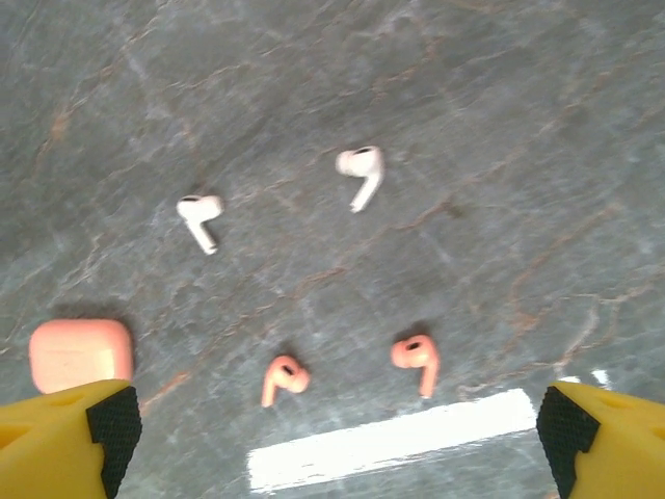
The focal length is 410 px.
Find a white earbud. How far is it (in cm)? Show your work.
Position in the image: (197, 210)
Edge pixels: (200, 197), (200, 245)
Size in pixels = 245 - 197 = 48 px
Physical size ≈ 2.7 cm
Depth = focal length · physical size / size in pixels = 410 · 2.7 / 48 = 23.1 cm
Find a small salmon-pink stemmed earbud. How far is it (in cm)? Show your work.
Position in the image: (414, 352)
Edge pixels: (406, 339), (432, 391)
Size in pixels = √((432 - 406)² + (391 - 339)²) = 58 px
Physical size ≈ 3.0 cm
Depth = focal length · physical size / size in pixels = 410 · 3.0 / 58 = 21.2 cm
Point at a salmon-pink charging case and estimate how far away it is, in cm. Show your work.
Position in the image: (75, 352)
Edge pixels: (30, 360), (131, 343)
Size in pixels = √((131 - 30)² + (360 - 343)²) = 102 px
Physical size ≈ 5.9 cm
Depth = focal length · physical size / size in pixels = 410 · 5.9 / 102 = 23.7 cm
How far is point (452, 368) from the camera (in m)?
0.21
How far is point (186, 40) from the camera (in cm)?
22.6
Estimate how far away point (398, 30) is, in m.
0.20
